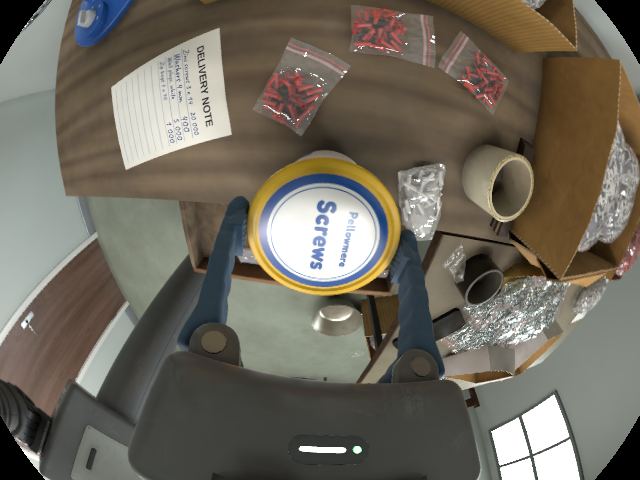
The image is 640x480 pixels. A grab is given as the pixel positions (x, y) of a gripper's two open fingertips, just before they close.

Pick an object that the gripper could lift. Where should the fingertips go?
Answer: [[343, 24], [412, 39]]

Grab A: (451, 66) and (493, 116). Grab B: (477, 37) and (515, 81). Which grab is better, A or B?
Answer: A

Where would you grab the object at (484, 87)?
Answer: [[461, 57], [500, 104]]

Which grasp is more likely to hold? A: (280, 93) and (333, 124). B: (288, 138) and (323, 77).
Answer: B

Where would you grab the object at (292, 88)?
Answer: [[261, 79], [320, 119]]

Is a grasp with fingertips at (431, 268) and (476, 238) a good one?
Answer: No

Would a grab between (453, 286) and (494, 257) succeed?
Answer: Yes

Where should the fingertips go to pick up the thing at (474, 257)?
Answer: [[453, 288], [493, 256]]

